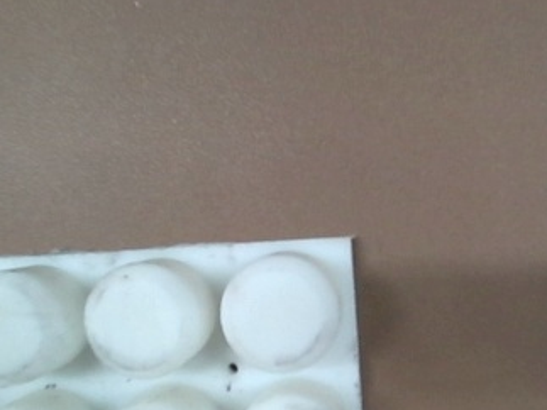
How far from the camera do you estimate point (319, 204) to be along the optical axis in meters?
0.16

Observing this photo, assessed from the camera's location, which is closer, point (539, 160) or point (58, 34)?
point (539, 160)

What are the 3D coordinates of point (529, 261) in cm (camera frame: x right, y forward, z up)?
(6.3, 15.4, -1.4)

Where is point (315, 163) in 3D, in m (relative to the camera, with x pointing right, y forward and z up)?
(0.011, 0.164, 0.010)

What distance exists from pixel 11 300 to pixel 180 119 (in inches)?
2.31

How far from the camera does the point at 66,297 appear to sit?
0.16 metres

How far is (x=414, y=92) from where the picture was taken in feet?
0.53

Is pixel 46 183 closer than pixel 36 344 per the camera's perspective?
No

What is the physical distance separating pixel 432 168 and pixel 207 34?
2.56 inches

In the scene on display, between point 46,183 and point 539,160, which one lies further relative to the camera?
point 46,183

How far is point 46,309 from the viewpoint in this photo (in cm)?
15.5

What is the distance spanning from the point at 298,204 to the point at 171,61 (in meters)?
0.05

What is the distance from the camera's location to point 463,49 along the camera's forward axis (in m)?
0.16

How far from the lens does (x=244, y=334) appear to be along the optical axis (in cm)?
14.5

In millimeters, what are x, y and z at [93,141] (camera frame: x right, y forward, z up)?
(-45, 173, 16)

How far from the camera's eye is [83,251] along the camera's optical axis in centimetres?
17.2

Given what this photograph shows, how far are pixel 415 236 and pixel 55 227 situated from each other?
3.63 inches

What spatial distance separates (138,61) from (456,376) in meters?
0.11

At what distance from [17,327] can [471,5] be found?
0.13m

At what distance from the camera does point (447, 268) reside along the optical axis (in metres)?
0.16

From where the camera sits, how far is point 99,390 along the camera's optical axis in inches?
6.56
